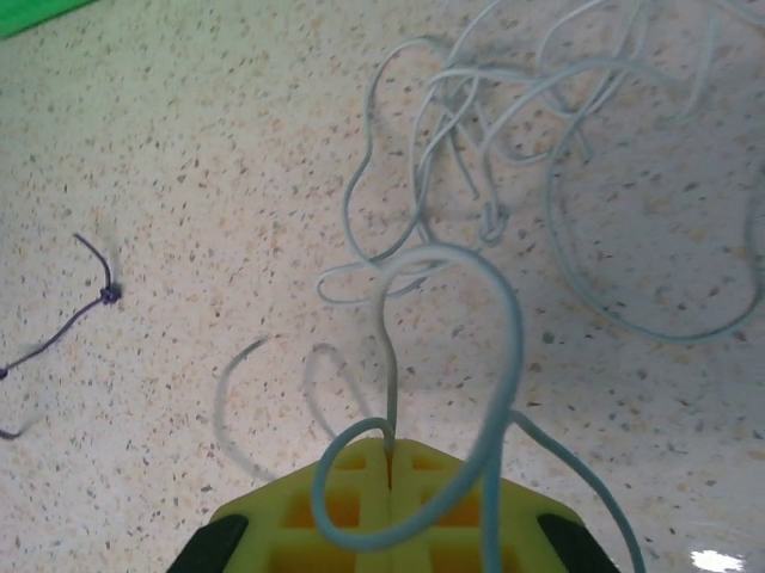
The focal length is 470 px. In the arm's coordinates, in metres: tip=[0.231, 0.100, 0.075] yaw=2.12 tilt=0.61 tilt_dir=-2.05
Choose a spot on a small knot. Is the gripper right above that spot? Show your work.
Small knot: at (110, 293)
Going straight down, the gripper lands at: (458, 404)
Offset right in the picture ~ -0.157 m
Offset up in the picture ~ 0.042 m
Picture right, in the arm's axes = (cos(yaw), sin(yaw)) = (cos(2.12), sin(2.12)) = (-0.522, 0.853)
Picture up, in the arm's axes = (-sin(yaw), cos(yaw)) = (-0.853, -0.522)
Move = offset right * picture right + offset up * picture up = -0.157 * (-0.522, 0.853) + 0.042 * (-0.853, -0.522) = (0.046, -0.156) m
New position = tip + move = (0.231, 0.100) + (0.046, -0.156) = (0.277, -0.056) m
Distance to move = sqrt(0.046**2 + (-0.156)**2) = 0.163 m
Lined up (within 0.02 m)? 0.163 >= 0.02, so no
